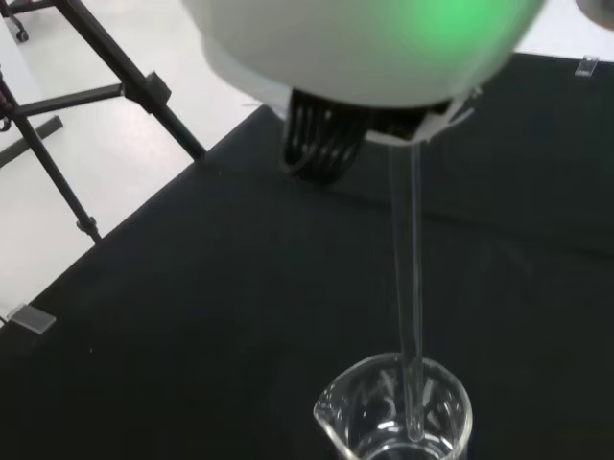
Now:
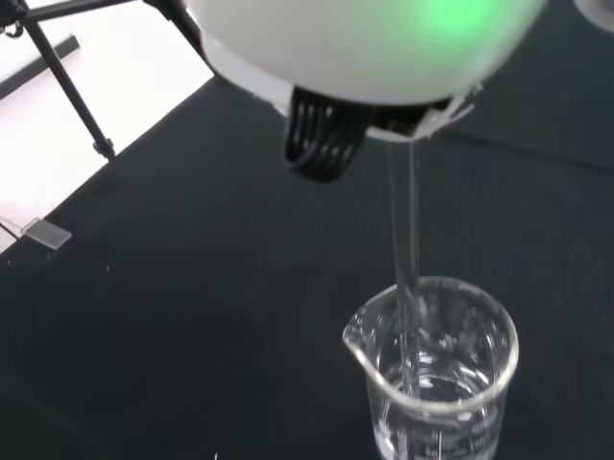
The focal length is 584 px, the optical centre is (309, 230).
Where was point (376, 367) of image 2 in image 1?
[345, 441]
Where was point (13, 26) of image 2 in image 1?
[2, 121]
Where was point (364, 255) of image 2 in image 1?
[336, 328]
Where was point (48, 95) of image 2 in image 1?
[30, 174]
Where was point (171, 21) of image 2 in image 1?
[152, 114]
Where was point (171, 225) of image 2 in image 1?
[152, 306]
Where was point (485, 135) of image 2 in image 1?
[444, 211]
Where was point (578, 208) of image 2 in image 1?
[530, 278]
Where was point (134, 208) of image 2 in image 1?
[117, 290]
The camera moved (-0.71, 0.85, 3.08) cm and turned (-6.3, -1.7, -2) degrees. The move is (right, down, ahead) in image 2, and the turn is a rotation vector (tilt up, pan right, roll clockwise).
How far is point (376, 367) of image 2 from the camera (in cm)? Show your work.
Match in image 1: (345, 441)
Lens distortion: small
With the camera's turn undone = (345, 441) rotated by (6.3, 1.7, 2) degrees = (355, 373)
Parallax in x = 355 - 376 = -21 px
Pixels from centre = 355 - 309 = 46 px
Depth = (focal length * move right - pixels from centre * move ahead) / parallax = (584 * (-0.71) - 46 * 3.08) / (-21) = (-414.64 - 141.68) / (-21) = -556.32 / (-21) = 26.5 cm
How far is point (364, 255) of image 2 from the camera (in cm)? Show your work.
Match in image 1: (336, 328)
Lens distortion: small
With the camera's turn undone = (336, 328) rotated by (6.3, 1.7, 2) degrees = (351, 264)
Parallax in x = 351 - 364 = -13 px
Pixels from centre = 351 - 309 = 42 px
Depth = (focal length * move right - pixels from centre * move ahead) / parallax = (584 * (-0.71) - 42 * 3.08) / (-13) = (-414.64 - 129.36) / (-13) = -544 / (-13) = 41.8 cm
